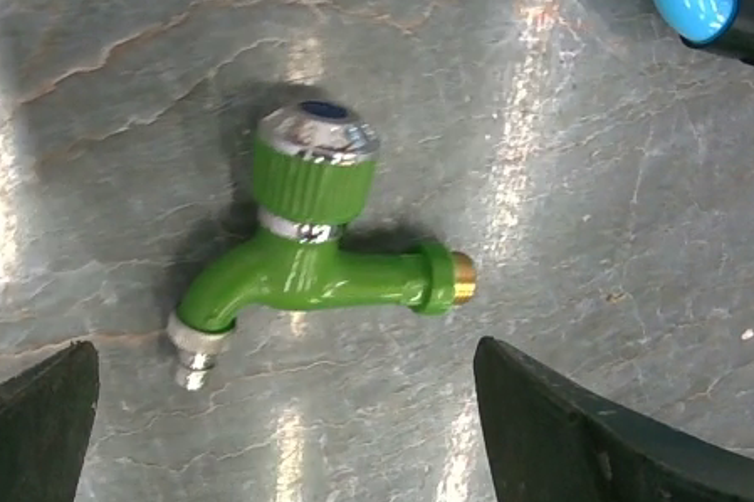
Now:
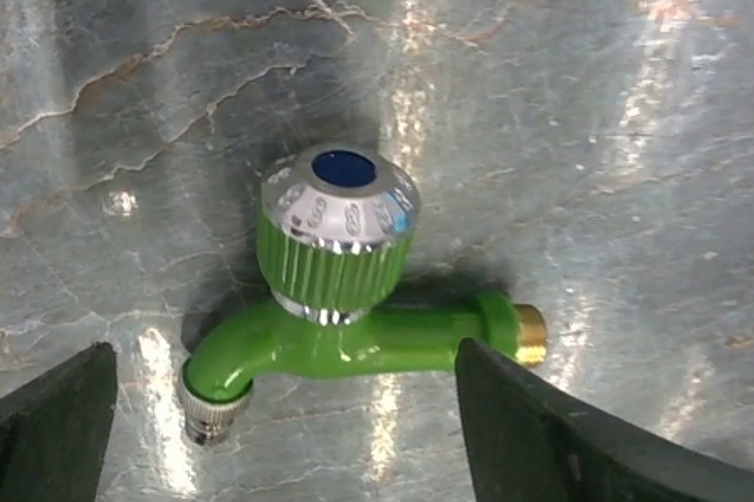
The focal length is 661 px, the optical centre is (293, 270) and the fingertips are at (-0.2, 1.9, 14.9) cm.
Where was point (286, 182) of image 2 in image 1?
[280, 117]
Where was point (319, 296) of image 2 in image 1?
[308, 210]
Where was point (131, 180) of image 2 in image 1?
[142, 132]
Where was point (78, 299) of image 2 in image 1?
[83, 246]
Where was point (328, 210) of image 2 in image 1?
[318, 132]
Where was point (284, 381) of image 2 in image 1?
[257, 332]
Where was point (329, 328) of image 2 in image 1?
[308, 253]
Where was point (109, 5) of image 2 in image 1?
out of view
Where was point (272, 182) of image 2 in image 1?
[267, 119]
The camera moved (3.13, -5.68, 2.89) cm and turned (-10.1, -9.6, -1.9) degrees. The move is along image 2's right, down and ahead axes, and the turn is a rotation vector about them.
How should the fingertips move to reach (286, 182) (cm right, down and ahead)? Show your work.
Match in image 1: (280, 117)
Lens distortion: small
With the camera's turn undone = (280, 117) rotated by (10.1, 9.6, 1.9) degrees = (402, -14)
Disparity in y = -14 - 182 = -196 px
Pixels from centre = -14 - 270 = -284 px
Depth = (focal length * move down - pixels from centre * move ahead) / disparity = (661 * (-5.68) - (-284) * 2.89) / (-196) = (-3754.48 - (-820.76)) / (-196) = -2933.72 / (-196) = 15.0 cm
Right of the camera = (x - centre x) * depth / focal length = (286 - 293) * 15.0 / 661 = -0.2 cm
Down from the camera = (y - centre y) * depth / focal length = (182 - 270) * 15.0 / 661 = -2.0 cm
From the fingertips = (right, down, depth) - fingertips = (-0.2, -2.0, 15.0) - (-0.2, 1.9, 14.9) = (0.0, -3.9, 0.1) cm
Between the fingers? no
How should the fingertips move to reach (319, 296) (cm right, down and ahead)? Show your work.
Match in image 1: (308, 210)
Lens distortion: small
With the camera's turn undone = (308, 210) rotated by (10.1, 9.6, 1.9) degrees = (427, 89)
Disparity in y = 89 - 296 = -207 px
Pixels from centre = 89 - 270 = -181 px
Depth = (focal length * move down - pixels from centre * move ahead) / disparity = (661 * (-5.68) - (-181) * 2.89) / (-207) = (-3754.48 - (-523.09)) / (-207) = -3231.39 / (-207) = 15.6 cm
Right of the camera = (x - centre x) * depth / focal length = (319 - 293) * 15.6 / 661 = 0.6 cm
Down from the camera = (y - centre y) * depth / focal length = (296 - 270) * 15.6 / 661 = 0.6 cm
From the fingertips = (right, down, depth) - fingertips = (0.6, 0.6, 15.6) - (-0.2, 1.9, 14.9) = (0.8, -1.3, 0.7) cm
Between the fingers? maybe
